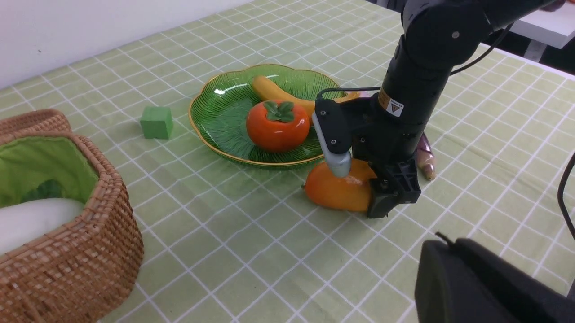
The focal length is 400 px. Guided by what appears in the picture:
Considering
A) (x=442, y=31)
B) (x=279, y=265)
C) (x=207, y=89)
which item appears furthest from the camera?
(x=207, y=89)

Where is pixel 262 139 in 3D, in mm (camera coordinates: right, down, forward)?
(-36, -35, 524)

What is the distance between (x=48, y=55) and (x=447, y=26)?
64.0 cm

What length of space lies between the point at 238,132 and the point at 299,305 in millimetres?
274

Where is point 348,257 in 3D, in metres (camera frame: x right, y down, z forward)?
(0.064, 0.099, 0.443)

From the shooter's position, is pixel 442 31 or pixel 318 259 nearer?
pixel 442 31

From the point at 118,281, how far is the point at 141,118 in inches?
9.87

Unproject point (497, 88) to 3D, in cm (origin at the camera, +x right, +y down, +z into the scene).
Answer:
(36.1, -13.6, 71.2)

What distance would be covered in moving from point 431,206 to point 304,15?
0.55 m

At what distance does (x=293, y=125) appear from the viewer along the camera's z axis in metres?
0.52

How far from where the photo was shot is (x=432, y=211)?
19.50 inches

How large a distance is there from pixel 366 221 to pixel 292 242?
9.3 centimetres

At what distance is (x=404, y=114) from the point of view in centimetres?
37.6

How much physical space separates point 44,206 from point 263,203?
227 mm

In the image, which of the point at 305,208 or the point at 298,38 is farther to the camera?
the point at 298,38

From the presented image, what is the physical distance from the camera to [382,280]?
426 millimetres

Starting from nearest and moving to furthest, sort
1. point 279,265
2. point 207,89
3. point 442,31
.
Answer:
point 442,31
point 279,265
point 207,89

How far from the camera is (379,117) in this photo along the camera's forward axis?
0.39 metres

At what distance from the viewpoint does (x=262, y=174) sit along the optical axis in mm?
528

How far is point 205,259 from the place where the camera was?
433mm

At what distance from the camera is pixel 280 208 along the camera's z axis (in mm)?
488

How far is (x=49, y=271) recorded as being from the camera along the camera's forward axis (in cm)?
31.3

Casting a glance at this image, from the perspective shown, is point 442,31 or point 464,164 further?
point 464,164
